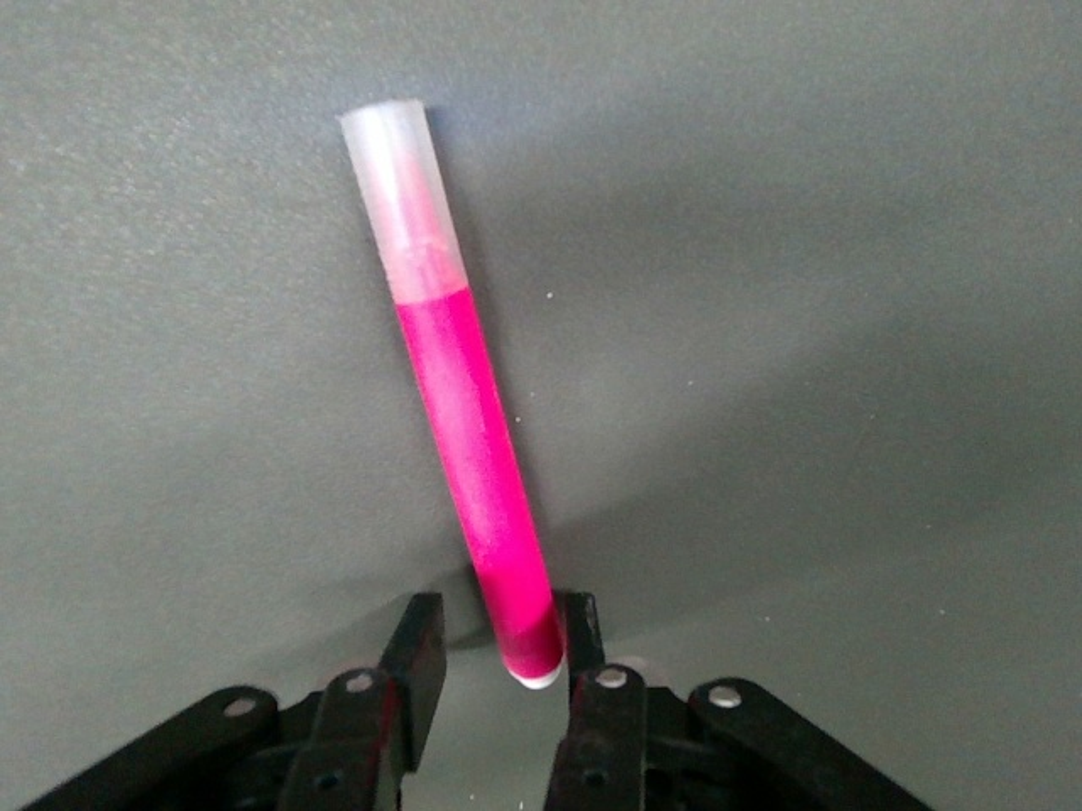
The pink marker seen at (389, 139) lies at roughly 4.7 inches from the camera.
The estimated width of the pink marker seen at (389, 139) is 0.6 inches.
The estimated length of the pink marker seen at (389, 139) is 5.2 inches.
